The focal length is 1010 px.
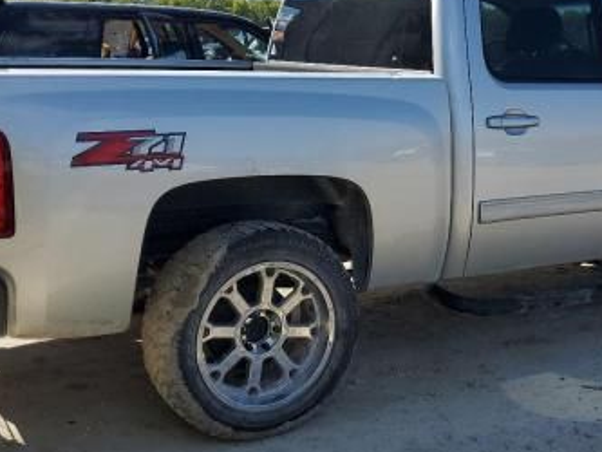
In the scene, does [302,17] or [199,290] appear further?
[302,17]

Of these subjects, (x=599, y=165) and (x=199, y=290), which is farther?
(x=599, y=165)

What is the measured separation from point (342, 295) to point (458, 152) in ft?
2.65

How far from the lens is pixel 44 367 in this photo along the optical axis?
4.96 m

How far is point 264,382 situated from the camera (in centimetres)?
421

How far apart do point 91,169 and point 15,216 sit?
30 centimetres

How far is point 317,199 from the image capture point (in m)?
4.25

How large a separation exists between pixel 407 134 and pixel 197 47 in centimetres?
608

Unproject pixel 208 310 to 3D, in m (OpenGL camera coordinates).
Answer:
(-0.35, -0.32, -3.89)

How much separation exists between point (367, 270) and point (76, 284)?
4.12 feet

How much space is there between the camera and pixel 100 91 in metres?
3.60

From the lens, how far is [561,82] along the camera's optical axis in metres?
4.68

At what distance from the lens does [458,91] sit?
4315 millimetres

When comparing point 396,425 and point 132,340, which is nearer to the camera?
point 396,425

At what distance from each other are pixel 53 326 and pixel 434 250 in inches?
64.7

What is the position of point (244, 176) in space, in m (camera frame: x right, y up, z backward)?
(-0.21, 0.19, -3.86)

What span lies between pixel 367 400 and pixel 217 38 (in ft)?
20.4

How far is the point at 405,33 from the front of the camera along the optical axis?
4.68m

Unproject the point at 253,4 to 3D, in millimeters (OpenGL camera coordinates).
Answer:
(-3281, 15528, -70379)

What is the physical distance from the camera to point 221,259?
12.6 feet

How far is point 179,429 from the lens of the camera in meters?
4.24
